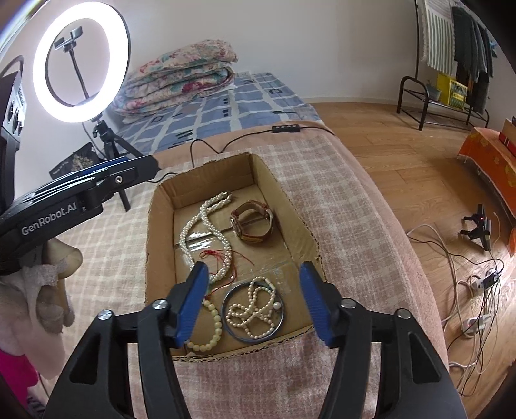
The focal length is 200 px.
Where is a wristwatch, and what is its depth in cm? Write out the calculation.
Position in the image: (262, 208)
Endpoints: (236, 234), (270, 210)
Size in the image = √((270 − 236)² + (234 − 210)²) = 42 px
Physical size ≈ 5.7 cm
Depth = focal length × physical size ÷ size in the image = 200 × 5.7 ÷ 42 = 27.1 cm
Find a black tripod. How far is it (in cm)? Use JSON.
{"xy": [110, 139], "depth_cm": 31.6}
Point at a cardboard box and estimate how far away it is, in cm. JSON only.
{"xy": [244, 175], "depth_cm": 32.7}
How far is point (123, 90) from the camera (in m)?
0.755
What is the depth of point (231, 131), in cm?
50.0
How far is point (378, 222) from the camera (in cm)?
23.7
